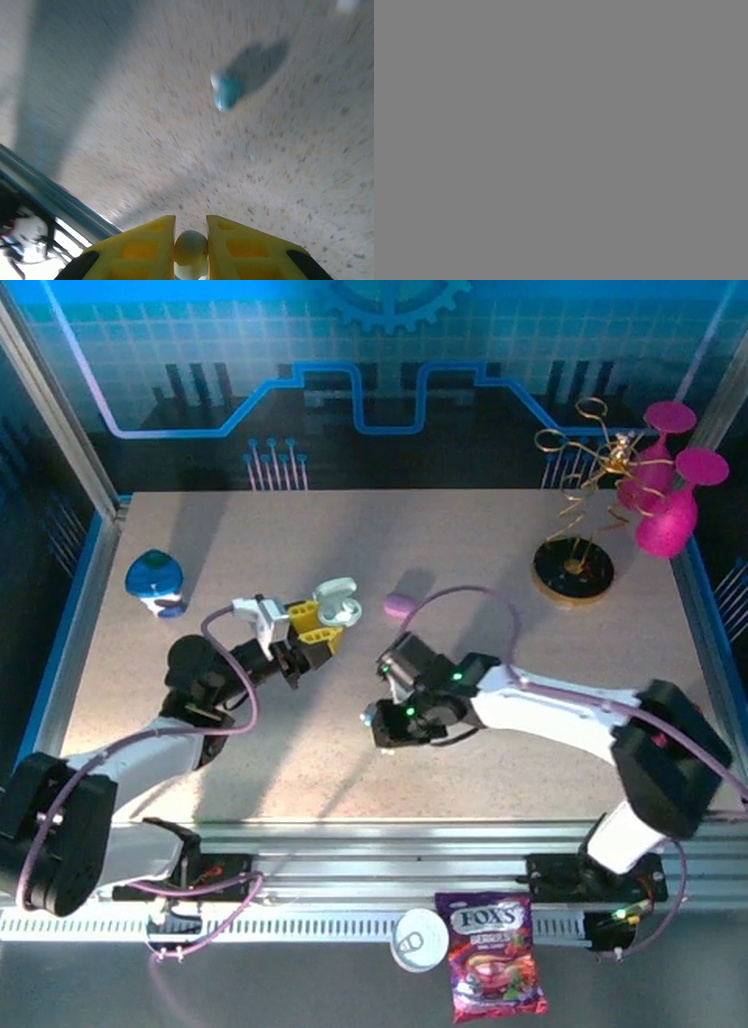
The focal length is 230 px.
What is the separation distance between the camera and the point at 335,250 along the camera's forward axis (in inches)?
5.63

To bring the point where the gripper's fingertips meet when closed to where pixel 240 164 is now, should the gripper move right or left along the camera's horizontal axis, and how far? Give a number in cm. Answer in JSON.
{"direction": "right", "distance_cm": 3.7}

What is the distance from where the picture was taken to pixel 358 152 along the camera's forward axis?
0.129 m

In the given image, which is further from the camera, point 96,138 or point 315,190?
point 96,138

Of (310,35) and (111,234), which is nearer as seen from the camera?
(310,35)

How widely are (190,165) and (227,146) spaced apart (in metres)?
0.035

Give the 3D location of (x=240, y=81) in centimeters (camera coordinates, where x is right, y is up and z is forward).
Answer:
(3.5, 4.1, 15.4)

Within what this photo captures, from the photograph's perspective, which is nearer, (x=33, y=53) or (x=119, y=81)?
(x=119, y=81)

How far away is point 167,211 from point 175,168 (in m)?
0.041

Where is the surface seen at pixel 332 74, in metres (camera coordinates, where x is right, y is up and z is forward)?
(0.082, 0.038, 0.129)

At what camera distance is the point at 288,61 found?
5.44 inches

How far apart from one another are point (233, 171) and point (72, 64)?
0.627 feet

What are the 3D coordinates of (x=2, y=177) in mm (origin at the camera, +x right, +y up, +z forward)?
(-278, -52, 340)

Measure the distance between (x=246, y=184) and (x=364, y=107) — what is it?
0.083 metres

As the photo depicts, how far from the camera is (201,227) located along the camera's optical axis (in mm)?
188

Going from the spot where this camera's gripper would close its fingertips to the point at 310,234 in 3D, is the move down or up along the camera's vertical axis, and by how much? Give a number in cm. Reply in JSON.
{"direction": "down", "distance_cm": 2.6}

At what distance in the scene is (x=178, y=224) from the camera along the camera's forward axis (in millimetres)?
199

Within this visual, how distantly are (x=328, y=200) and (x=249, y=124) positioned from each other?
0.222ft

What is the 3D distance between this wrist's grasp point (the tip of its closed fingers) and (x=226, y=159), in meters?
0.083

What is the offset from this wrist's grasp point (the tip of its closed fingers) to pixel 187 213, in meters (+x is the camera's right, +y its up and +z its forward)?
(-0.002, -0.025, 0.099)

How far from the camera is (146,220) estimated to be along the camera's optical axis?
21.6 cm

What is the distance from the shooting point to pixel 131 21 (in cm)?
18.7

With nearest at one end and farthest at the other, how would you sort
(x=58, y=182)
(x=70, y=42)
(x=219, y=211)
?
(x=219, y=211), (x=70, y=42), (x=58, y=182)

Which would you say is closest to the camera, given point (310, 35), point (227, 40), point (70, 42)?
point (310, 35)

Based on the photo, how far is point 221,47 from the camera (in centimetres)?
15.6

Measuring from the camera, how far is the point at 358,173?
0.131 meters

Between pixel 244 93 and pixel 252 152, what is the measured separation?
40 mm
